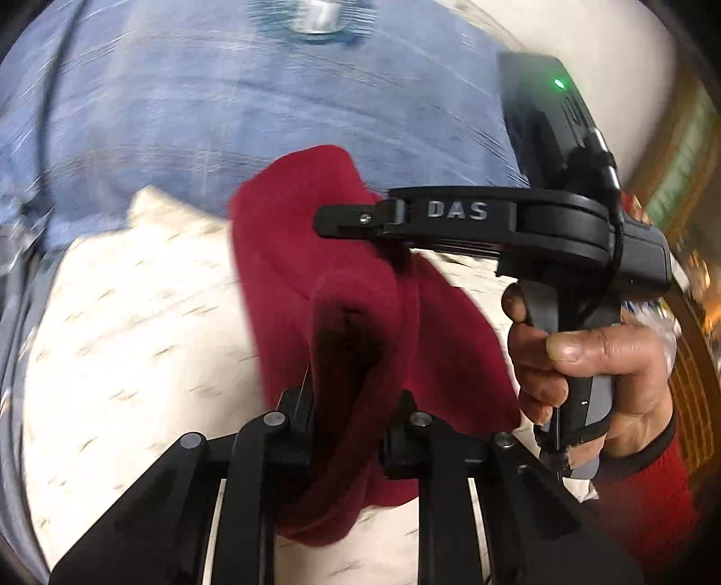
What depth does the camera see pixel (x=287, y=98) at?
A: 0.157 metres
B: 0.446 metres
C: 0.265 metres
C
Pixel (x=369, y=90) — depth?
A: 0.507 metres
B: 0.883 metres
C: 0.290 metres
C
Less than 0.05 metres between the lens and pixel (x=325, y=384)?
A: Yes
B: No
B
